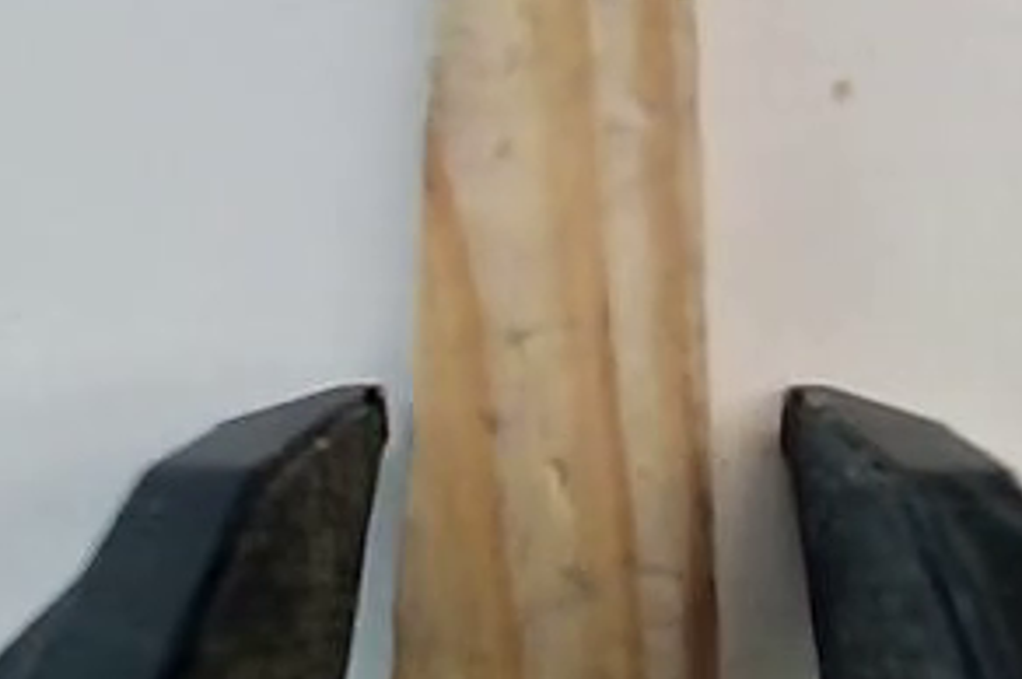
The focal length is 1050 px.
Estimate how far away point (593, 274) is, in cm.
9.7
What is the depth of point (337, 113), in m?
0.107
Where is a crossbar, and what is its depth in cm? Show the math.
Location: (565, 99)
Edge pixels: (414, 355), (705, 355)
Apparent size = 705 - 414 = 291 px
Actual size ≈ 2.6 cm
Depth = focal length × actual size / apparent size = 1050 × 2.6 / 291 = 9.4 cm
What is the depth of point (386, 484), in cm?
10.3
